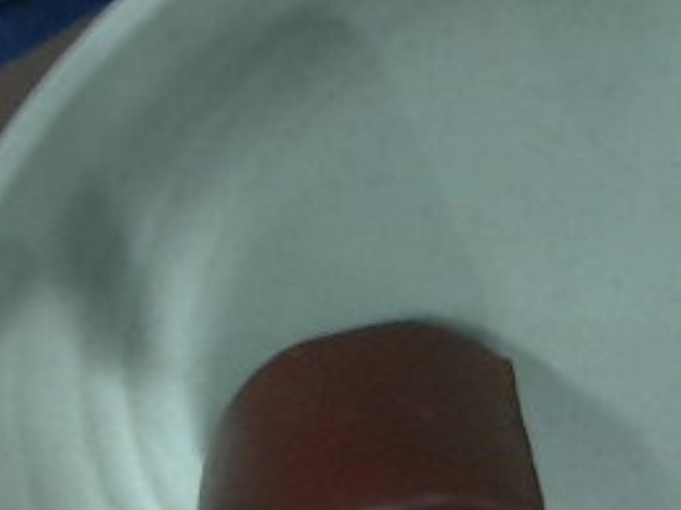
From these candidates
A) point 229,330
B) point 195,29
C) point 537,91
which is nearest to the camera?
point 195,29

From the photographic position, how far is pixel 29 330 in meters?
0.147

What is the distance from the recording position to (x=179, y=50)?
124 millimetres

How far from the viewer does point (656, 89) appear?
14.3 cm

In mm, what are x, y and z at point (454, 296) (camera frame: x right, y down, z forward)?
(15, 5, 161)

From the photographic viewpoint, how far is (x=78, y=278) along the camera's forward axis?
0.148 meters

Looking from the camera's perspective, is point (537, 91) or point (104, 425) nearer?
point (537, 91)

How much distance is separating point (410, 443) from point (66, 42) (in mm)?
62

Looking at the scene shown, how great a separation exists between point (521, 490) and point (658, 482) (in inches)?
1.93

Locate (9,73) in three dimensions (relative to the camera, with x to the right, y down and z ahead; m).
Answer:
(-0.040, -0.022, 0.143)

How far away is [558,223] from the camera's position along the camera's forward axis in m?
0.154

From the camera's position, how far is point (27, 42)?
14.1 cm

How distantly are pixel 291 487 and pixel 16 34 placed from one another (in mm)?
62

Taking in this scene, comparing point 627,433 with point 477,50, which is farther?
point 627,433

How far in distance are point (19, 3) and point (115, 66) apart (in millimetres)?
27

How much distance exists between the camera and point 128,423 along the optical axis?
0.556ft

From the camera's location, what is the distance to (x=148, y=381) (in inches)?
6.56

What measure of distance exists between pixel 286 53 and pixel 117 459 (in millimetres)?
68

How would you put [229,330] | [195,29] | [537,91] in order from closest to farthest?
[195,29]
[537,91]
[229,330]

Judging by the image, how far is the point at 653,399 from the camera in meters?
0.173

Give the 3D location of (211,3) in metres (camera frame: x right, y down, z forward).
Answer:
(-0.013, -0.025, 0.118)

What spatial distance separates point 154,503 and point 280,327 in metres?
0.037
